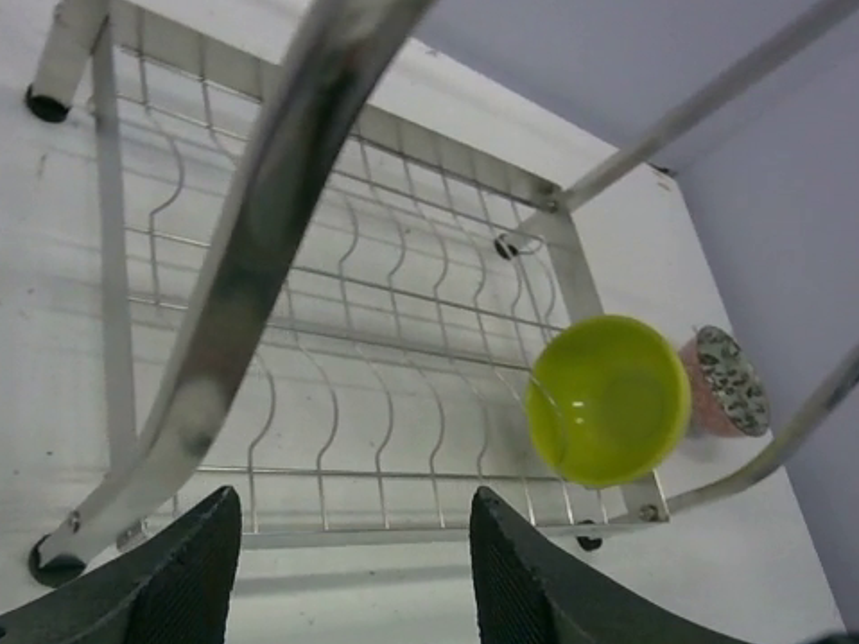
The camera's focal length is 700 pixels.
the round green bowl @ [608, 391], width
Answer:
4.1 inches.
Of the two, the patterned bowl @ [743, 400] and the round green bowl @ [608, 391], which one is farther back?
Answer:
The patterned bowl.
